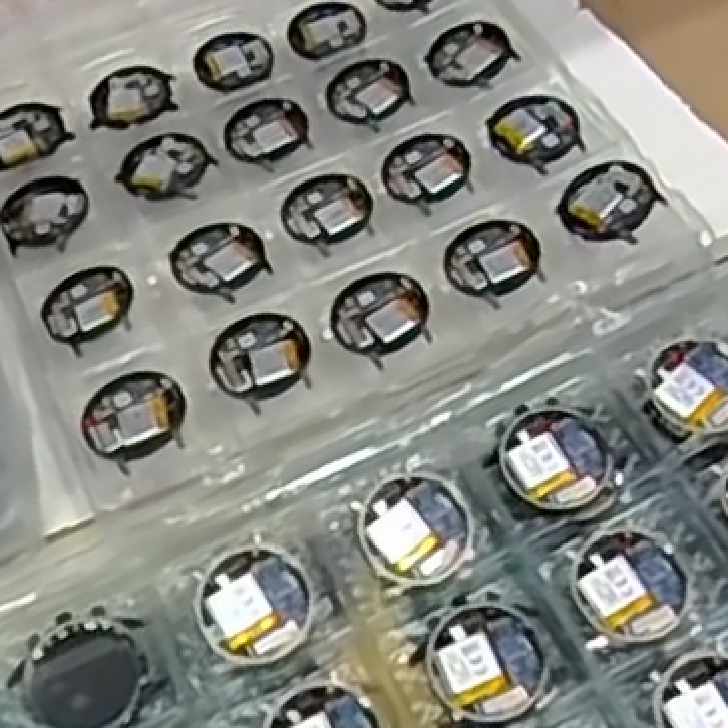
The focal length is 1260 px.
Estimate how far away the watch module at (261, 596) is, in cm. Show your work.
Endpoints: (255, 542), (255, 665)
Real size ≈ 4.8 cm
Apparent size = 665 − 542 = 123 px
Distance from the camera = focal length × real size / apparent size = 1260 × 4.8 / 123 = 49.2 cm
